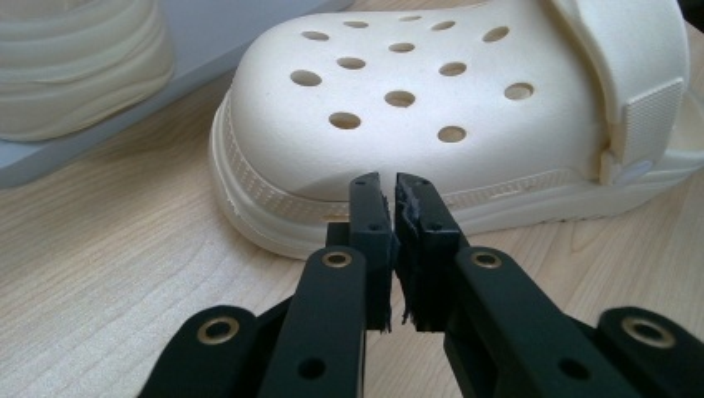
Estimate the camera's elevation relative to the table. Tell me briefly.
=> The lens's height over the table is 5.9 inches.
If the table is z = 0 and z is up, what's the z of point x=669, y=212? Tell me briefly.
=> Point x=669, y=212 is 0.0 inches above the table.
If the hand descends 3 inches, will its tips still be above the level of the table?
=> no
